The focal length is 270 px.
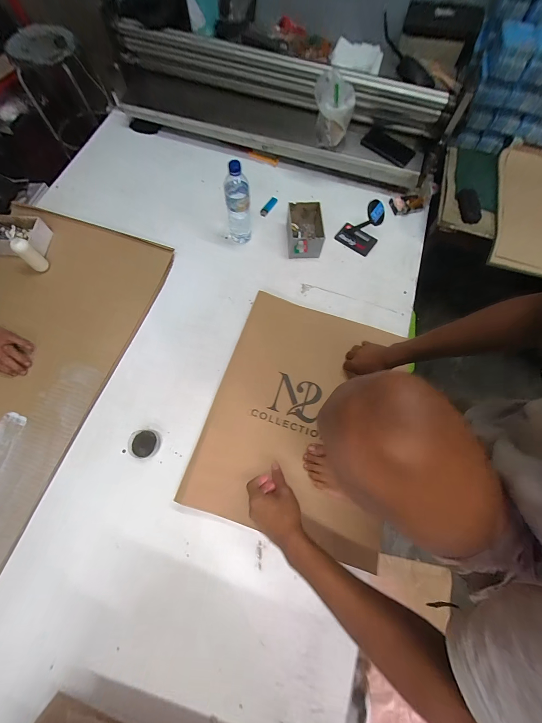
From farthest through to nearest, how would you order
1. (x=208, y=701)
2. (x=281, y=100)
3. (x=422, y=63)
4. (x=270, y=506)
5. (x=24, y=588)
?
(x=281, y=100), (x=422, y=63), (x=24, y=588), (x=208, y=701), (x=270, y=506)

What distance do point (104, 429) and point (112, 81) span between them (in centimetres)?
115.7

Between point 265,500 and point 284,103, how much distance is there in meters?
1.15

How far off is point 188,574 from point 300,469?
30.9 cm

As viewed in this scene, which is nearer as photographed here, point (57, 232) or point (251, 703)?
point (251, 703)

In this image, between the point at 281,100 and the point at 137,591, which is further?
the point at 281,100

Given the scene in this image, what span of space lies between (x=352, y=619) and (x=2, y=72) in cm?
196.1

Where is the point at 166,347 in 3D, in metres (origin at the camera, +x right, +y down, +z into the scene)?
(-0.279, -0.038, 0.722)

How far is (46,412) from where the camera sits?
64.3 cm

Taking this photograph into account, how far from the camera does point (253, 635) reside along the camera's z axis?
0.53 metres

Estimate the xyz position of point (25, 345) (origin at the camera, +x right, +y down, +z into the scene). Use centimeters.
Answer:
(-60.7, -4.1, 67.2)

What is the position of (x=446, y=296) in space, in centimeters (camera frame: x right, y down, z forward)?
(50.9, -18.8, 78.8)

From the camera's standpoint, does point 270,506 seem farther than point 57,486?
No

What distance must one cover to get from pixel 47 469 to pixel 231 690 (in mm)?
565

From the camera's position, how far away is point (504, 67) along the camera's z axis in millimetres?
679

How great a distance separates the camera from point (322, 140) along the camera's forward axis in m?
0.82

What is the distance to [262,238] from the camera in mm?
851

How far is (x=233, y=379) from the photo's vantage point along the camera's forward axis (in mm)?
656

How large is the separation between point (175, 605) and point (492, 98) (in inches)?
56.00

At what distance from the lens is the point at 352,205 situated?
3.073ft

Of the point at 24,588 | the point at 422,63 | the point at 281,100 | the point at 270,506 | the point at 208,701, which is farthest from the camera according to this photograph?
the point at 281,100

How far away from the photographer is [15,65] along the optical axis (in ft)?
3.42

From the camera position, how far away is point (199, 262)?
31.27 inches
